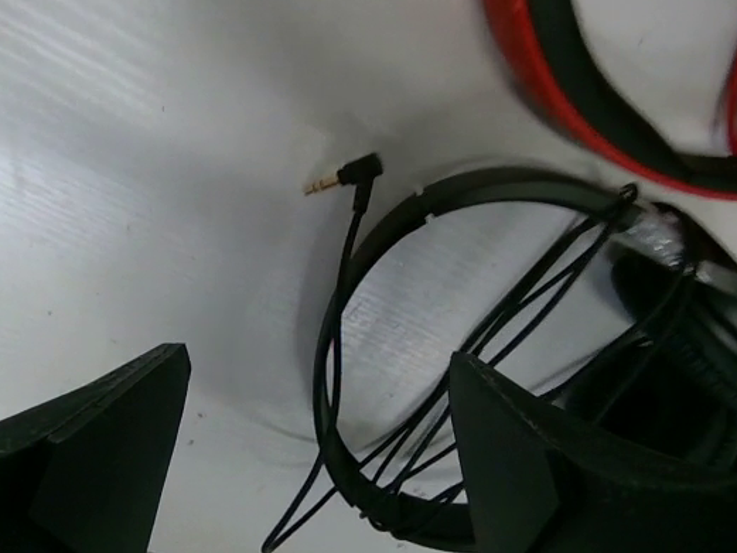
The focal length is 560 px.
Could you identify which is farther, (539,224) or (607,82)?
(539,224)

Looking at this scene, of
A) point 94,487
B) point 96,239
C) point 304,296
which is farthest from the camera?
point 304,296

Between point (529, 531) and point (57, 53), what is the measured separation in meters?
0.17

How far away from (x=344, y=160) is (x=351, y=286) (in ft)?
0.15

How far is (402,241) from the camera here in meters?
0.21

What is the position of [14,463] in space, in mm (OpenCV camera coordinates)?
(-47, 25, 69)

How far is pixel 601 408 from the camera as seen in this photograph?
23.2 cm

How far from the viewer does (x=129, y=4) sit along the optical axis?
0.16 metres

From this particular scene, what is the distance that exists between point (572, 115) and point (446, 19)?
0.05 m

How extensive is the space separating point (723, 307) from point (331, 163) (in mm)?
144

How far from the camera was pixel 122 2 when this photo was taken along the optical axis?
155 millimetres

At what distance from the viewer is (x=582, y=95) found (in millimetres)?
158

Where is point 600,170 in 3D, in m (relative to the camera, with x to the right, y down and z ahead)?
(0.086, -0.039, 0.213)

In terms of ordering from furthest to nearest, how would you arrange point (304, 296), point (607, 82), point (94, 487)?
point (304, 296), point (607, 82), point (94, 487)

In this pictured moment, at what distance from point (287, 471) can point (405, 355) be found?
0.261 ft

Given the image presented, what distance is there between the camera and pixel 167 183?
0.593 ft

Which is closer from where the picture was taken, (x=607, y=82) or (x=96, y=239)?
(x=607, y=82)

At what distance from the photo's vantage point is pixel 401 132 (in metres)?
0.19

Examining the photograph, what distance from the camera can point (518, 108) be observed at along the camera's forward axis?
19.5 cm

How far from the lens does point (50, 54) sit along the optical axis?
6.17 inches

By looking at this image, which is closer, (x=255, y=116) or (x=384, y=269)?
(x=255, y=116)

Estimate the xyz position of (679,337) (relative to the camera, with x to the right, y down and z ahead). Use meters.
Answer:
(0.114, 0.022, 0.208)
